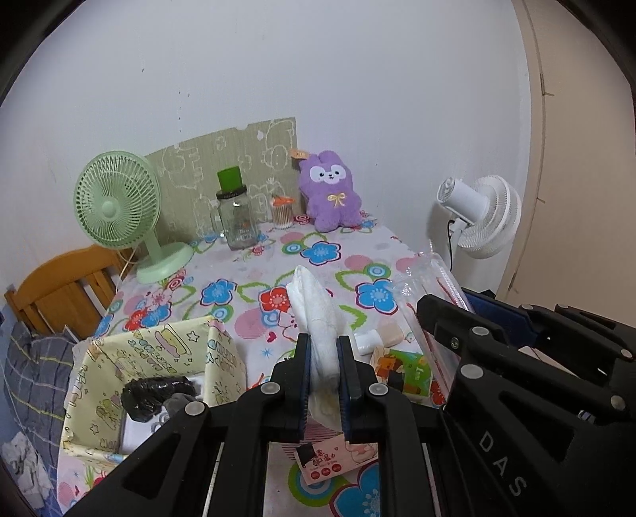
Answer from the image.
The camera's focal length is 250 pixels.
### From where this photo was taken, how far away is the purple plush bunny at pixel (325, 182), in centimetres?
Roughly 54.5 cm

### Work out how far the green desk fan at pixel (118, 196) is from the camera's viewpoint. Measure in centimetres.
Roughly 32.0 cm

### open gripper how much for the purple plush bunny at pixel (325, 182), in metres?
Roughly 0.117 m

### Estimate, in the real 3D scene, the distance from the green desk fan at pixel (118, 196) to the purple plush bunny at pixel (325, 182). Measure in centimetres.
Roughly 45.5 cm

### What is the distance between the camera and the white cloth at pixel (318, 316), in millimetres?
Roughly 124 mm

